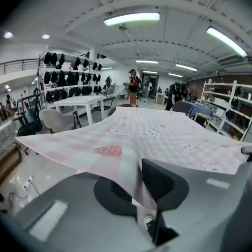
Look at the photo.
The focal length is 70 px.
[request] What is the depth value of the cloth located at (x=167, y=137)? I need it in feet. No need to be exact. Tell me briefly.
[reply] Approximately 1 foot.
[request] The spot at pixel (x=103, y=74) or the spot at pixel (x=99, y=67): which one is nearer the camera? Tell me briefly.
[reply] That would be the spot at pixel (x=99, y=67).
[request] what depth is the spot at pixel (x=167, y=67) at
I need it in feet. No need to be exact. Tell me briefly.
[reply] About 13 feet.
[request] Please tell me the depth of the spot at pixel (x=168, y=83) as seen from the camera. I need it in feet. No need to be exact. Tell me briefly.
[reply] The spot at pixel (x=168, y=83) sits about 16 feet away.
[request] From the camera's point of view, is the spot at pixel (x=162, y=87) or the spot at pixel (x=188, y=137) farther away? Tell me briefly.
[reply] The spot at pixel (x=162, y=87), I'd say.
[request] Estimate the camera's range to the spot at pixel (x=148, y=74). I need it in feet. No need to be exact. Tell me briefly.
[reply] That's 17 feet.
